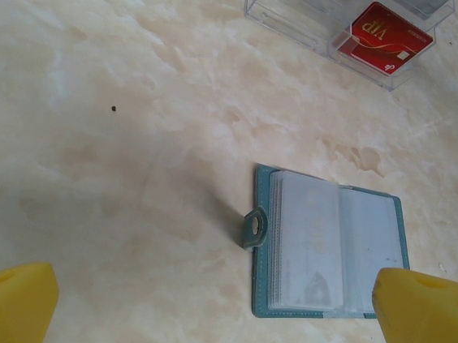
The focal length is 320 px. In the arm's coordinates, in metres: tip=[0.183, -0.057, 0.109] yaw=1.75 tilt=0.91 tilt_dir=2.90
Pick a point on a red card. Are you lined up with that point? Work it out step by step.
Red card: pixel (385, 36)
Where the gripper would land if lowered vertically: (131, 280)
Gap right in the image ≈ 0.213 m
Gap up in the image ≈ 0.224 m
Image right, in the arm's axes = (cos(yaw), sin(yaw)) = (cos(1.75), sin(1.75)) = (-0.178, 0.984)
Image up, in the arm's axes = (-sin(yaw), cos(yaw)) = (-0.984, -0.178)
Move = gap right × image right + gap up × image up = 0.213 × (-0.178, 0.984) + 0.224 × (-0.984, -0.178) = (-0.258, 0.170) m
Goal = tip + move = (0.183, -0.057) + (-0.258, 0.170) = (-0.075, 0.113) m
Length of the move = √((-0.258)² + 0.170²) = 0.309 m
Lined up (within 0.02 m)? 0.309 ≥ 0.02, so no
